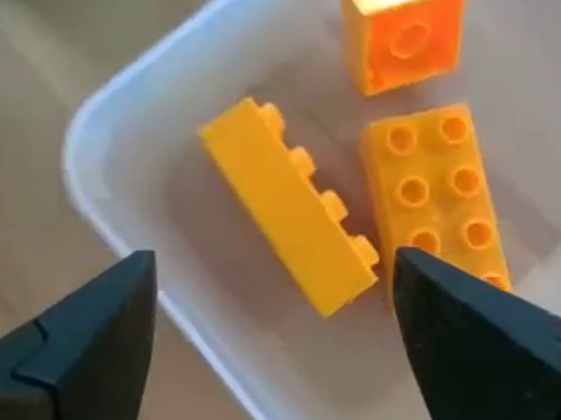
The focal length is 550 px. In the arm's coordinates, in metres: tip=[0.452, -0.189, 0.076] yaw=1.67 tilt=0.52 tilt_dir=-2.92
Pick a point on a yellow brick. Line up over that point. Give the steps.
Yellow brick: pixel (328, 259)
Going straight down, the gripper lands at: (276, 269)
Gap right in the picture ~ 0.014 m
Gap up in the picture ~ 0.003 m
Picture right, in the arm's axes = (cos(yaw), sin(yaw)) = (cos(1.67), sin(1.67)) = (-0.099, 0.995)
Picture up, in the arm's axes = (-sin(yaw), cos(yaw)) = (-0.995, -0.099)
Move = gap right * picture right + gap up * picture up = 0.014 * (-0.099, 0.995) + 0.003 * (-0.995, -0.099) = (-0.004, 0.014) m
Target = tip + move = (0.452, -0.189) + (-0.004, 0.014) = (0.448, -0.175) m
Length of the move = sqrt((-0.004)**2 + 0.014**2) = 0.015 m
Lined up before moving (within 0.02 m)? 0.015 < 0.02, so yes
